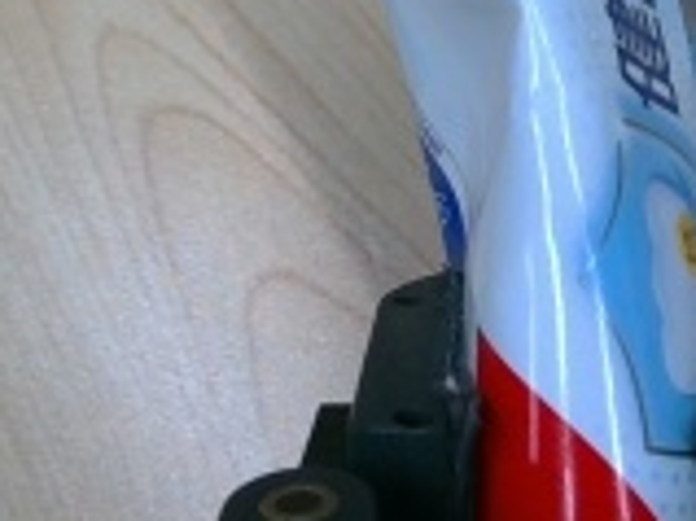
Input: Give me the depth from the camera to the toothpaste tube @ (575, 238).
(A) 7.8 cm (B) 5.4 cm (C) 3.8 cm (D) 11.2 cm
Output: A
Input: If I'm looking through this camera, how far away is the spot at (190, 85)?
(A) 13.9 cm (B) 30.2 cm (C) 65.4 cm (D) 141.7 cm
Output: A
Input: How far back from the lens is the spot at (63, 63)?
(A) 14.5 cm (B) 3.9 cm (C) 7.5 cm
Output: A
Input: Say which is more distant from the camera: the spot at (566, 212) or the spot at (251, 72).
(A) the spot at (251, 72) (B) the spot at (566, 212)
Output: A
